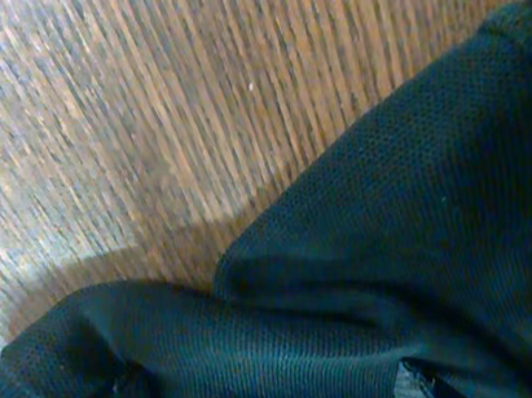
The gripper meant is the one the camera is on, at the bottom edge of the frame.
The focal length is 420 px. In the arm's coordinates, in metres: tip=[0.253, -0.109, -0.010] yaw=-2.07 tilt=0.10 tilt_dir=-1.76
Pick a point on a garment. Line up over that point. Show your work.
Garment: at (466, 253)
Where the gripper would land: (272, 381)
Gap right in the image ≈ 0.038 m
Gap up in the image ≈ 0.033 m
Image right, in the arm's axes = (cos(yaw), sin(yaw)) = (cos(-2.07), sin(-2.07)) = (-0.479, -0.878)
Image up, in the arm's axes = (-sin(yaw), cos(yaw)) = (0.878, -0.479)
Move = gap right × image right + gap up × image up = 0.038 × (-0.479, -0.878) + 0.033 × (0.878, -0.479) = (0.011, -0.049) m
Goal = tip + move = (0.253, -0.109) + (0.011, -0.049) = (0.264, -0.158) m
Distance to move = √(0.011² + (-0.049)²) = 0.050 m
Lined up before moving (within 0.02 m)? 0.050 ≥ 0.02, so no
